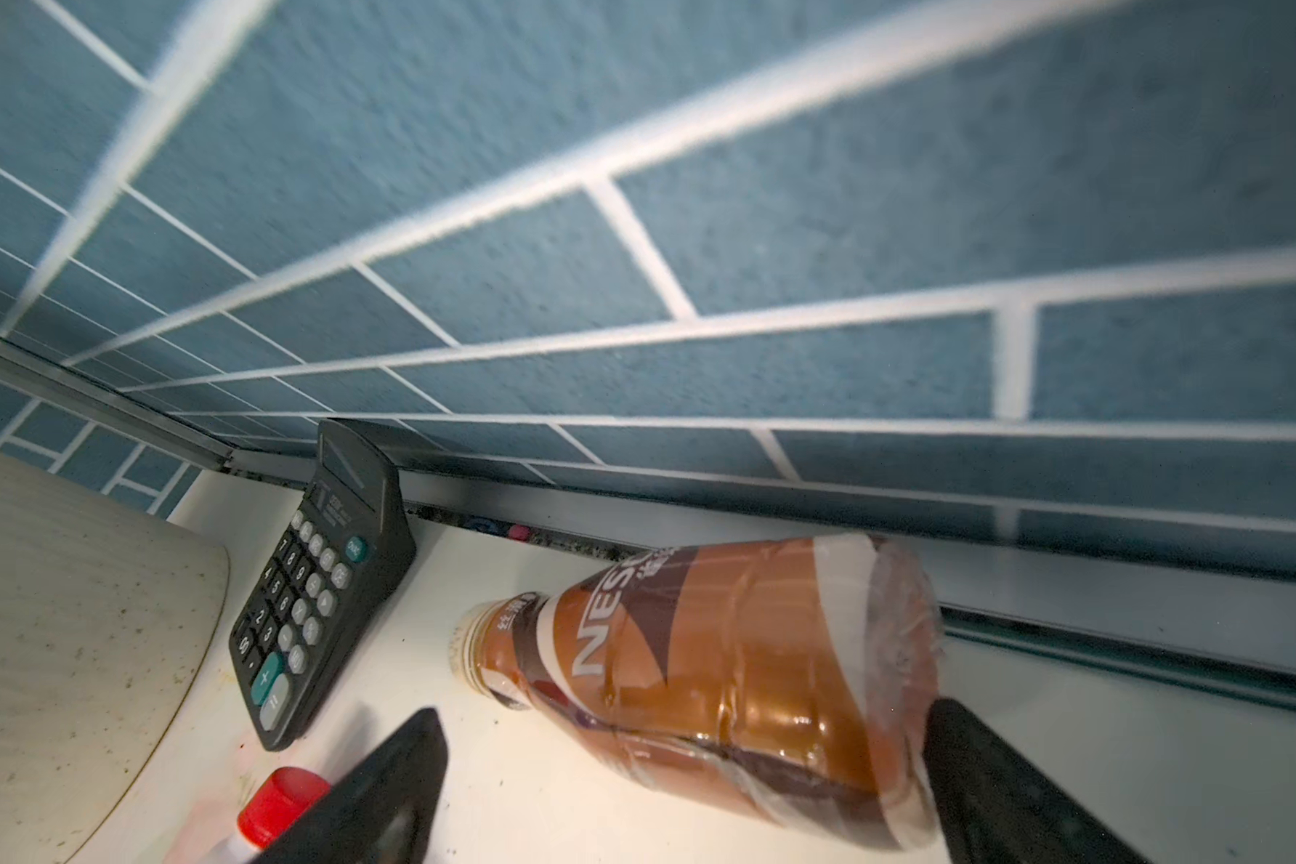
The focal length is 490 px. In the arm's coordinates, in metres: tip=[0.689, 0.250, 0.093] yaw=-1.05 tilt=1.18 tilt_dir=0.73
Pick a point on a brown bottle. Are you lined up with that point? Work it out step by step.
Brown bottle: pixel (736, 668)
Going straight down, the gripper lands at: (683, 733)
Offset right in the image ≈ 0.014 m
Offset up in the image ≈ 0.009 m
Image right, in the arm's axes = (cos(yaw), sin(yaw)) = (cos(-1.05), sin(-1.05)) = (0.498, -0.867)
Image up, in the arm's axes = (-sin(yaw), cos(yaw)) = (0.867, 0.498)
Move = offset right × image right + offset up × image up = 0.014 × (0.498, -0.867) + 0.009 × (0.867, 0.498) = (0.015, -0.008) m
Target = tip + move = (0.689, 0.250) + (0.015, -0.008) = (0.704, 0.242) m
Length of the move = √(0.015² + (-0.008)²) = 0.017 m
Lined up (within 0.02 m)? 0.017 < 0.02, so yes
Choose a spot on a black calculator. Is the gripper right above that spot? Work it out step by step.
Black calculator: pixel (344, 550)
Going straight down, the gripper lands at: (683, 733)
Offset right in the image ≈ -0.222 m
Offset up in the image ≈ 0.107 m
Image right, in the arm's axes = (cos(yaw), sin(yaw)) = (cos(-1.05), sin(-1.05)) = (0.498, -0.867)
Image up, in the arm's axes = (-sin(yaw), cos(yaw)) = (0.867, 0.498)
Move = offset right × image right + offset up × image up = -0.222 × (0.498, -0.867) + 0.107 × (0.867, 0.498) = (-0.018, 0.246) m
Target = tip + move = (0.689, 0.250) + (-0.018, 0.246) = (0.671, 0.496) m
Length of the move = √((-0.018)² + 0.246²) = 0.247 m
Lined up (within 0.02 m)? 0.247 ≥ 0.02, so no
